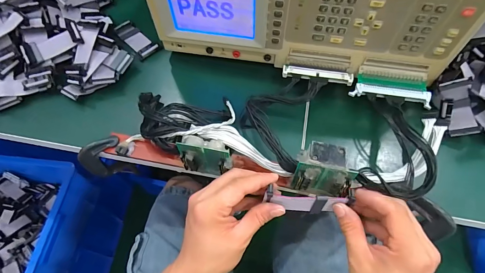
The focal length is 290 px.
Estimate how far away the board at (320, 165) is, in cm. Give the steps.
Endpoints: (289, 185), (360, 185)
True size ≈ 8.4 cm
Size in pixels = 360 − 289 = 71 px
Depth = focal length × true size ÷ size in pixels = 290 × 8.4 ÷ 71 = 34.3 cm
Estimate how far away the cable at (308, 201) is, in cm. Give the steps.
Endpoints: (265, 191), (350, 204)
True size ≈ 9.5 cm
Size in pixels = √((350 − 265)² + (204 − 191)²) = 86 px
Depth = focal length × true size ÷ size in pixels = 290 × 9.5 ÷ 86 = 32.0 cm
